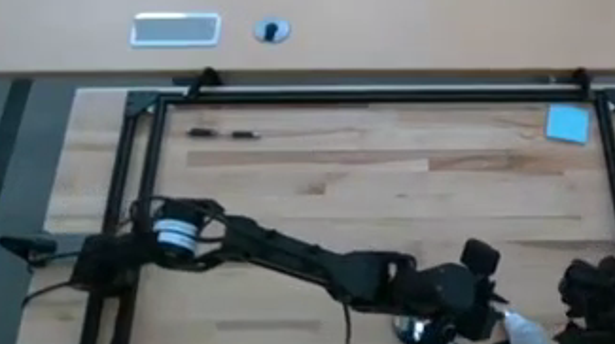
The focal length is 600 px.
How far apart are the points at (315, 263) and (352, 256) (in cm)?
5.5
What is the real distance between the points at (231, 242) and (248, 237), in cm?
2.1
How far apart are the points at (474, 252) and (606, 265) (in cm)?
19.9
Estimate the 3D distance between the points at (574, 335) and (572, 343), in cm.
1.2
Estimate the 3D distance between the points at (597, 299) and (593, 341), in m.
0.056
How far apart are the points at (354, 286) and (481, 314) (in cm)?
17.8
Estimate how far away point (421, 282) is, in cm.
75.5
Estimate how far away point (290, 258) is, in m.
0.743
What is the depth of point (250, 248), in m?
0.718
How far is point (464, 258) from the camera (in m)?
0.883
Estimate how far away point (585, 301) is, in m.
0.807
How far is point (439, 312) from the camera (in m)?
0.841
